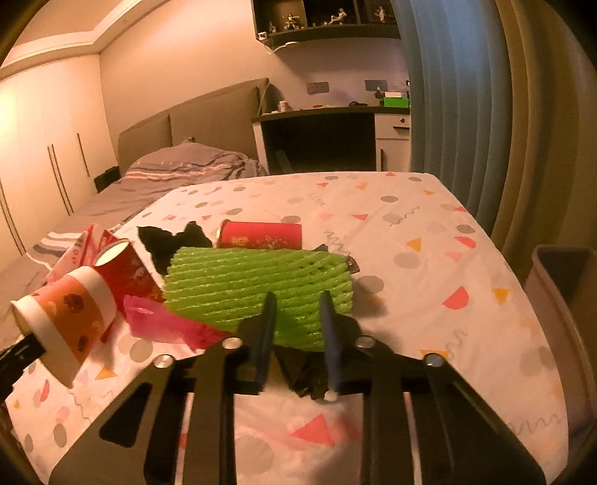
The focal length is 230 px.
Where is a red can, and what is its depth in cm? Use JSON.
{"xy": [261, 235], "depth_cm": 22.2}
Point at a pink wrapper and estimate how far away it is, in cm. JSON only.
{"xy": [164, 325], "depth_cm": 13.9}
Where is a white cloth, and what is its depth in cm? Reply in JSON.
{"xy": [410, 261], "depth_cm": 24.5}
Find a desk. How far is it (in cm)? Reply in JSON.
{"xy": [328, 134], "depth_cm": 135.9}
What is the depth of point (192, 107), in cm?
153.5
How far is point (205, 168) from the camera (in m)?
1.368
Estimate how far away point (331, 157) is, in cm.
145.6
